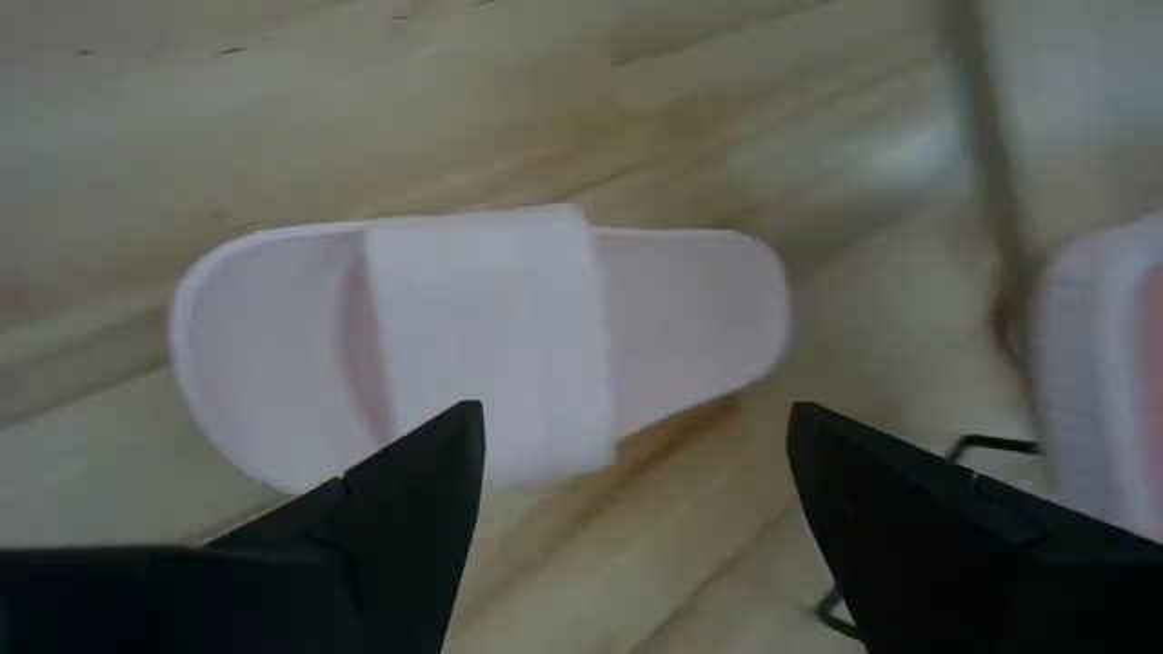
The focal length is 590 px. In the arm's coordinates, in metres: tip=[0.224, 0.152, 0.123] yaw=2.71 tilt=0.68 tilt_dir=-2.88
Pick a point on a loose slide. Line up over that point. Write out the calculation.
Loose slide: pixel (484, 356)
Going straight down, the gripper lands at: (424, 401)
Offset right in the picture ≈ 0.002 m
Offset up in the picture ≈ 0.016 m
Picture right, in the arm's axes = (cos(yaw), sin(yaw)) = (cos(2.71), sin(2.71)) = (-0.908, 0.418)
Picture up, in the arm's axes = (-sin(yaw), cos(yaw)) = (-0.418, -0.908)
Move = offset right × picture right + offset up × picture up = 0.002 × (-0.908, 0.418) + 0.016 × (-0.418, -0.908) = (-0.009, -0.014) m
Target = tip + move = (0.224, 0.152) + (-0.009, -0.014) = (0.215, 0.138) m
Distance to move = √((-0.009)² + (-0.014)²) = 0.017 m
Lined up before moving (within 0.02 m)? 0.017 < 0.02, so yes
